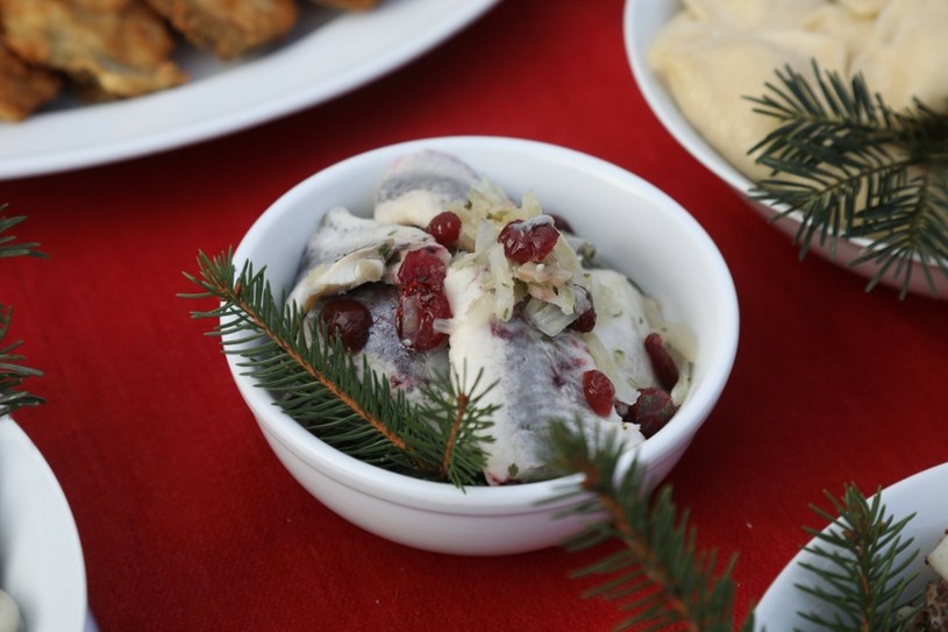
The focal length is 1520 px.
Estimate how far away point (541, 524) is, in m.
0.394
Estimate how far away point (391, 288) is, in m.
0.430
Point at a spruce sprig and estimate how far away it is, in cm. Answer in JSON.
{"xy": [342, 384], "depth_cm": 39.6}
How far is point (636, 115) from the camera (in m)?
0.599
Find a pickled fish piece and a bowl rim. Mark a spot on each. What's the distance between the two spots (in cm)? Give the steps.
Pickled fish piece: at (521, 380), depth ≈ 40.1 cm
Bowl rim: at (487, 495), depth ≈ 38.4 cm
Difference in the image plane ≈ 3.0 cm
Depth difference = 40.1 - 38.4 = 1.7 cm
Distance = sqrt(difference in the image plane^2 + depth difference^2) = sqrt(3.0^2 + 1.7^2) = 3.4 cm
